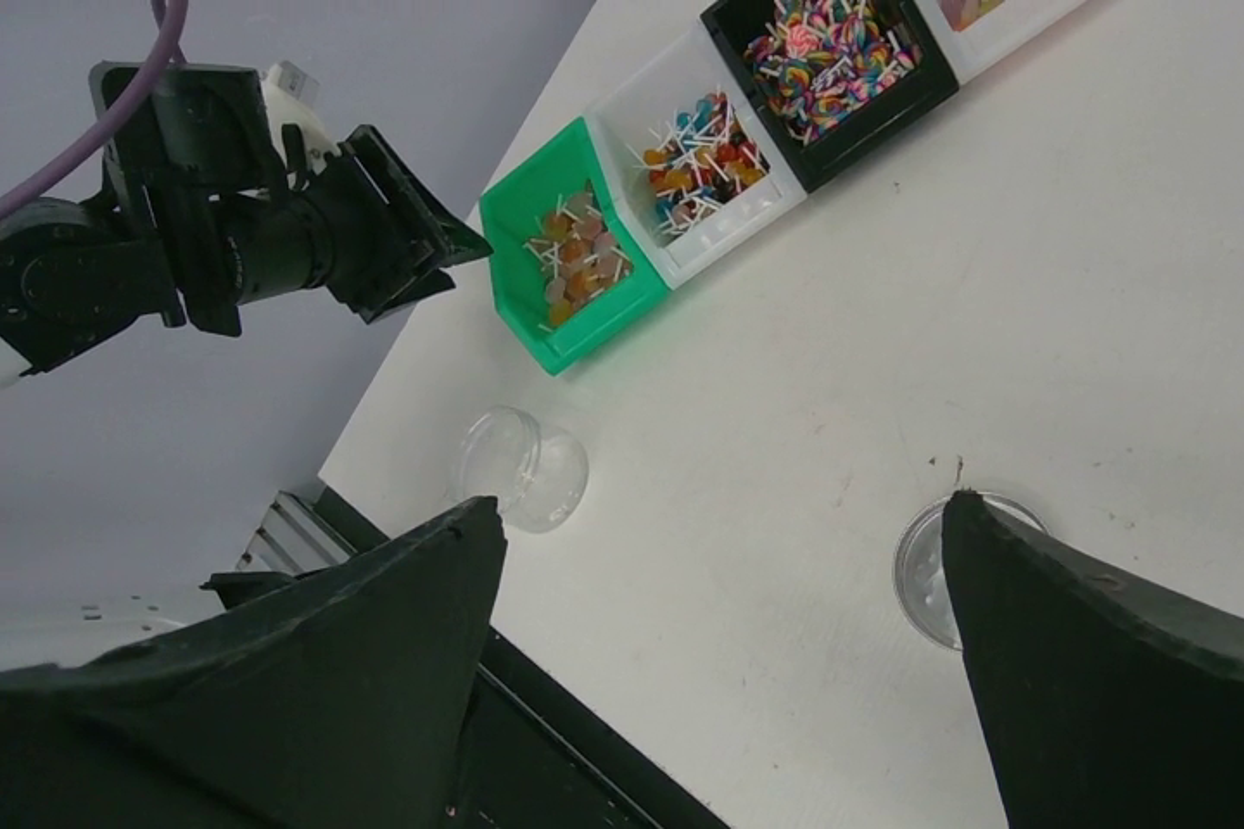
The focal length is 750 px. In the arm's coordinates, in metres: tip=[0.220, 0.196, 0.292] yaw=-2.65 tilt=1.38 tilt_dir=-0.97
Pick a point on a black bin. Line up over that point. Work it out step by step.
Black bin: at (845, 142)
Where the gripper would land: (1014, 677)
Gap right in the image ≈ -0.043 m
Gap up in the image ≈ 0.346 m
Image right, in the arm's axes = (cos(yaw), sin(yaw)) = (cos(-2.65), sin(-2.65)) = (-0.882, -0.472)
Image up, in the arm's axes = (-sin(yaw), cos(yaw)) = (0.472, -0.882)
Move = gap right × image right + gap up × image up = -0.043 × (-0.882, -0.472) + 0.346 × (0.472, -0.882) = (0.201, -0.285) m
New position = tip + move = (0.220, 0.196) + (0.201, -0.285) = (0.421, -0.089) m
Distance to move = √(0.201² + (-0.285)²) = 0.349 m
Lined up already (within 0.02 m)? 0.349 ≥ 0.02, so no
